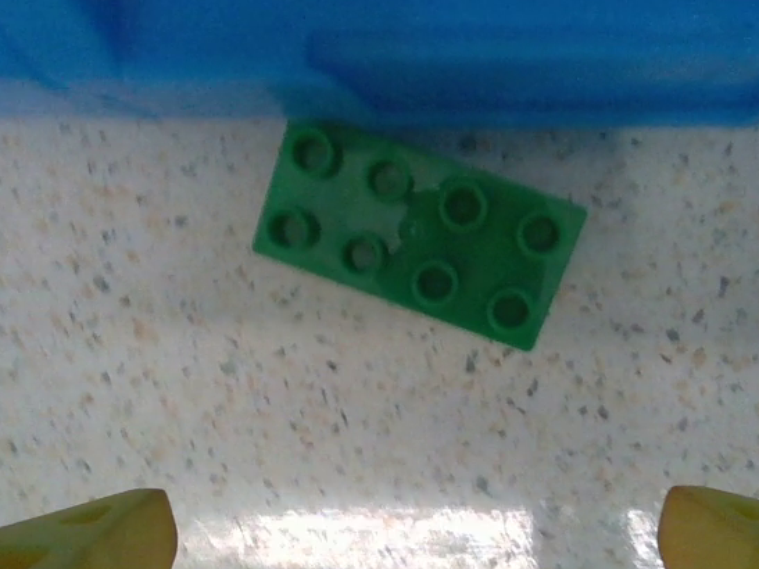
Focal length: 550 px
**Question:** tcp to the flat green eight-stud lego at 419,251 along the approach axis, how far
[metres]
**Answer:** 0.038 metres

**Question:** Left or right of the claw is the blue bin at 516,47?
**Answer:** Right

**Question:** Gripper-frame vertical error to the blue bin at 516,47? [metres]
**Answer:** Up by 0.072 metres

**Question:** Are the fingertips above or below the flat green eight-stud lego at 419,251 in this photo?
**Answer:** Below

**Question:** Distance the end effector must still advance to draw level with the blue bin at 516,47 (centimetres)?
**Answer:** 0.9 centimetres

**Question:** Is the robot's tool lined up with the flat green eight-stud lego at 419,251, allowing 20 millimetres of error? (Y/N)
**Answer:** N

